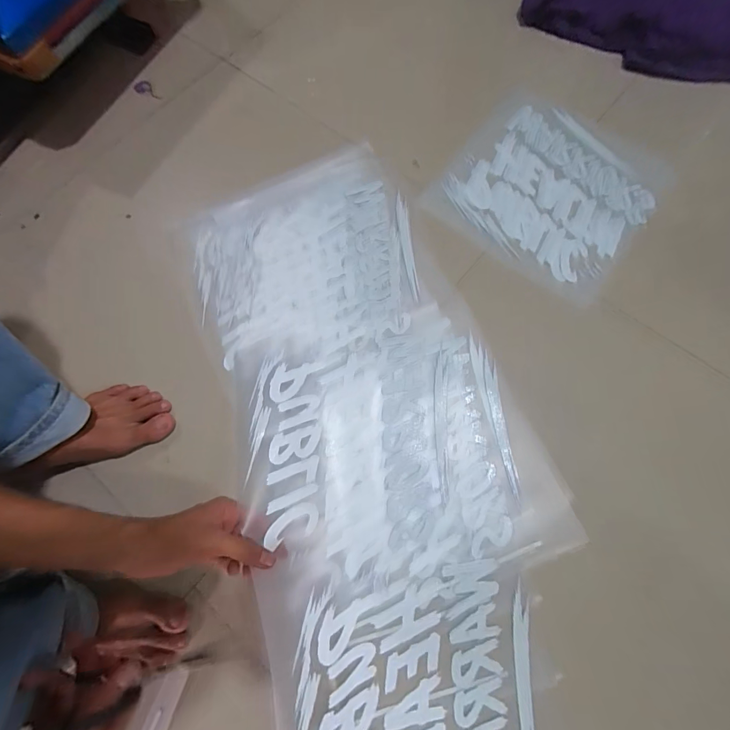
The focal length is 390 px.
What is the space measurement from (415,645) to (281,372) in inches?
13.39

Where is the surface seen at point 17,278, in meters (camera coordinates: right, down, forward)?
(-0.524, -0.130, 0.592)

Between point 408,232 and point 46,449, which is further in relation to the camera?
point 408,232

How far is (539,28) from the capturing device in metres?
0.71

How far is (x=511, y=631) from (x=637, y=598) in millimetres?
255

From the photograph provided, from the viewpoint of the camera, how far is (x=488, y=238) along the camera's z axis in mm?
571

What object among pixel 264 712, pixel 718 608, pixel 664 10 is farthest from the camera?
pixel 664 10

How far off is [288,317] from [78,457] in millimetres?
305

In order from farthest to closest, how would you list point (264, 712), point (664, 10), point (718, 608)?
point (664, 10), point (718, 608), point (264, 712)

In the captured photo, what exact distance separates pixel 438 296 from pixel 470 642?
40.6 centimetres

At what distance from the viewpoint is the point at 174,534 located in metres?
0.37

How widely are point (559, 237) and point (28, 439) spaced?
0.70 metres

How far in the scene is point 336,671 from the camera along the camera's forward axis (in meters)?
0.40

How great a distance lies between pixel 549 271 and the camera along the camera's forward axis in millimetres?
553

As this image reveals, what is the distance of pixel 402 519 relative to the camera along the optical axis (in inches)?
17.93

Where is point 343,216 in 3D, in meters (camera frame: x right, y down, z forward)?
(-0.032, -0.221, 0.584)

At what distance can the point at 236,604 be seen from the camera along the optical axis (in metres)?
0.44

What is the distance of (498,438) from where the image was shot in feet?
1.59

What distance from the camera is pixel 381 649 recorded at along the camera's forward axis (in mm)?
418

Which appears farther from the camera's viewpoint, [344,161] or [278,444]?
[344,161]

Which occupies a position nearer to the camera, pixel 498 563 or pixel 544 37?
pixel 498 563

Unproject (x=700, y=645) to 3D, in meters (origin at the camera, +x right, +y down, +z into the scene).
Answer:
(0.436, 0.363, 0.509)

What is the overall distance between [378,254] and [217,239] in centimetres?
23.9
